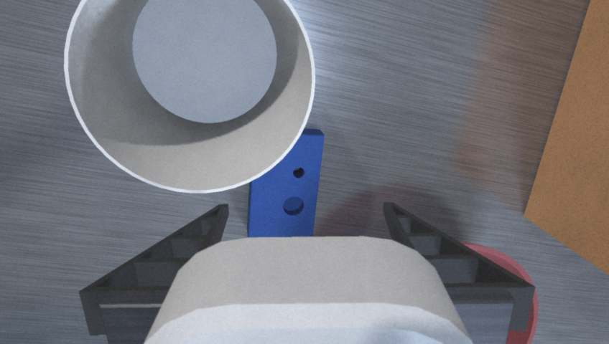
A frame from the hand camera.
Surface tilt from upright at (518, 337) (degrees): 20 deg
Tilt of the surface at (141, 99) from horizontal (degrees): 89 deg
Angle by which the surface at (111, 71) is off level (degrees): 89 deg
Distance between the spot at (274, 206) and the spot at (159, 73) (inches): 3.6 inches
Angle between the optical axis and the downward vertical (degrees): 23 deg
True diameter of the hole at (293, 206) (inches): 0.5 inches
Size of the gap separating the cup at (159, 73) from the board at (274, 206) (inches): 0.3 inches
